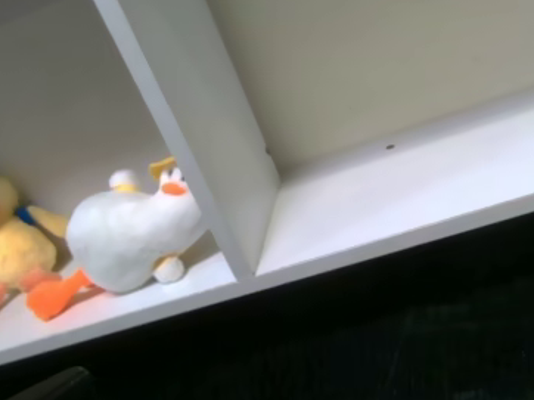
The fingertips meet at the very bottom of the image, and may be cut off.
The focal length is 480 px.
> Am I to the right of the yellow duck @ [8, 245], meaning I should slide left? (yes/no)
Yes
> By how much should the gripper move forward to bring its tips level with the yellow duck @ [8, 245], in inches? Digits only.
11.4
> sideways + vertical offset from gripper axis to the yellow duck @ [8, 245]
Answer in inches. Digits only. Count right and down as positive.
[-11.4, 5.4]
